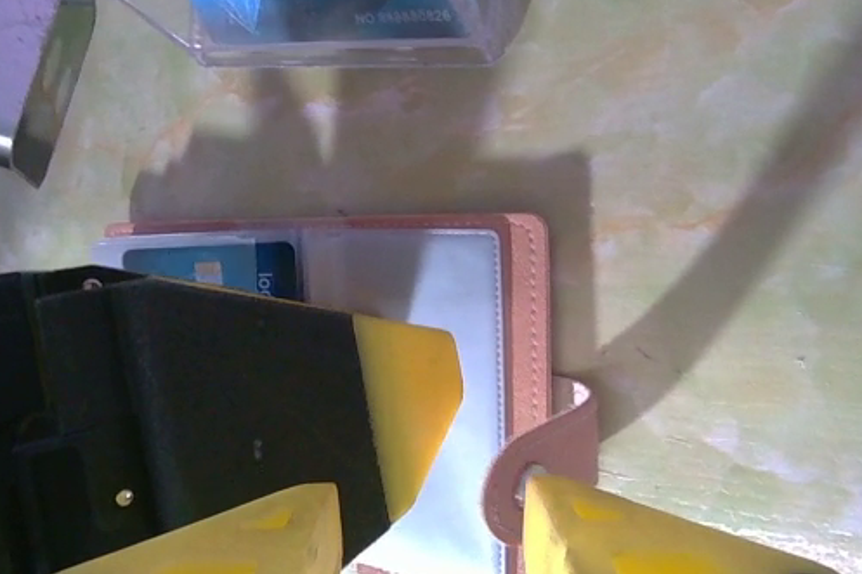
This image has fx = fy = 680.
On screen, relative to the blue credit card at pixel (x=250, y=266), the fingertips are lower.
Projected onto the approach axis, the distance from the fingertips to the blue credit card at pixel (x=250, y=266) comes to 0.11 meters.
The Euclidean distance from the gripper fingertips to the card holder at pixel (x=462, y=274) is 0.08 meters.
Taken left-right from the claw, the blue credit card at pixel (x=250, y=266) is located 0.05 meters to the left.
